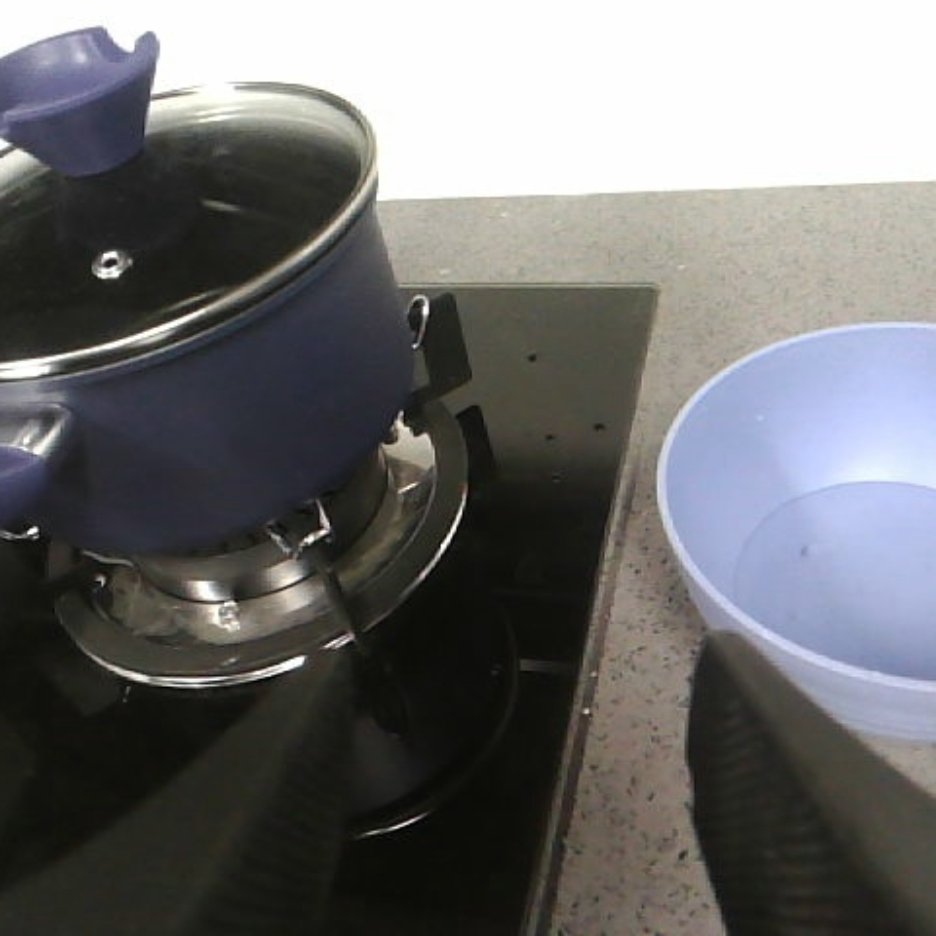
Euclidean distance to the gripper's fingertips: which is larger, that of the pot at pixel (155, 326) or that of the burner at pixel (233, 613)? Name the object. burner
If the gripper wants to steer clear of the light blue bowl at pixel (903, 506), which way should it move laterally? left
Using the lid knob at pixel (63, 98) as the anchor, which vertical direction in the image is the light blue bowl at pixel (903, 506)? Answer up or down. down
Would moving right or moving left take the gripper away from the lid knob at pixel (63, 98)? right
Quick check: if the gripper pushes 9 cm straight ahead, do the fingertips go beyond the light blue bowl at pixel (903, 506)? No
